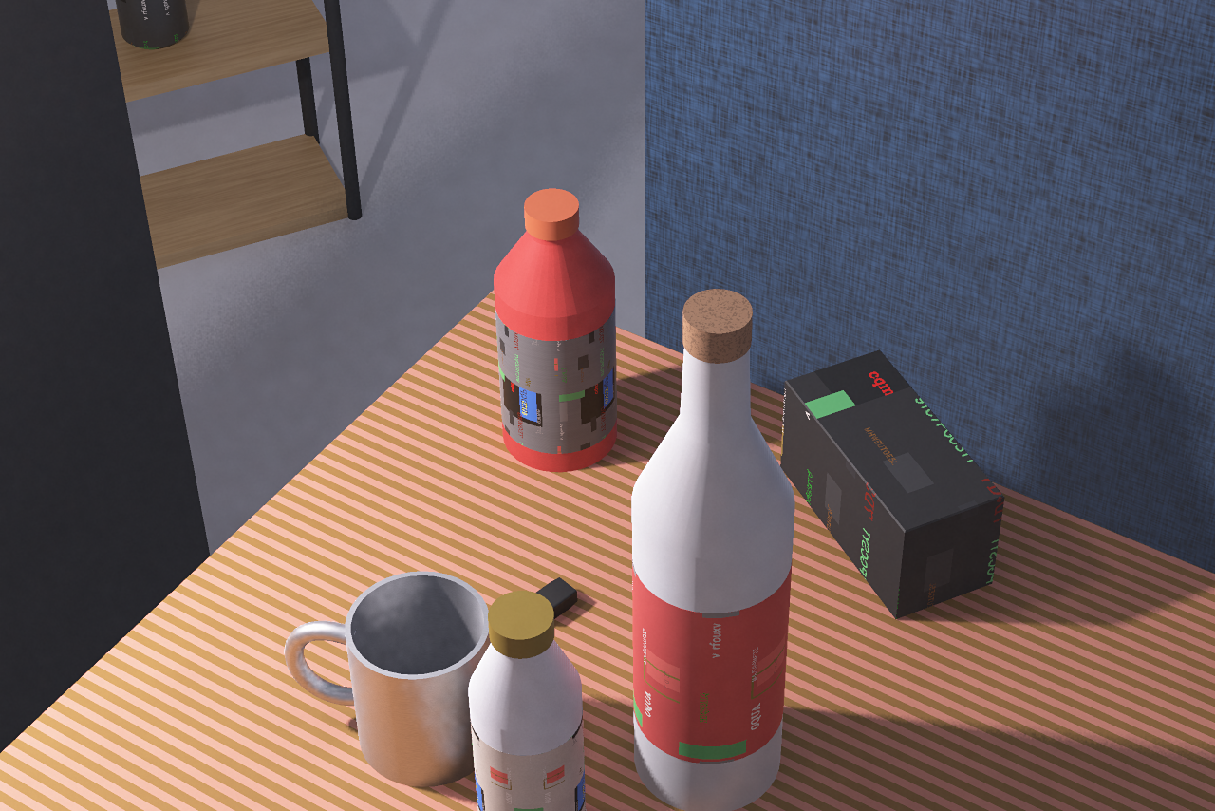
Question: Does the box near (890, 483) appear closer to the camera than the bottle near (711, 580) in this picture?
Answer: No.

Question: What distance separates the mug near (406, 640) from the camera (m)? No need to be exact.
Answer: 1.2

Question: Going by depth from the camera, is pixel (639, 593) the nearer one relative to pixel (853, 538)?
Answer: Yes.

Question: Report the point-to-point distance between the mug near (406, 640) and the bottle near (711, 580). Answer in m. No need to be exact.
Answer: 0.2

Question: What's the front-to-back distance from pixel (784, 490) to pixel (397, 239), relative to the camera (m)? No need to be exact.
Answer: 1.6

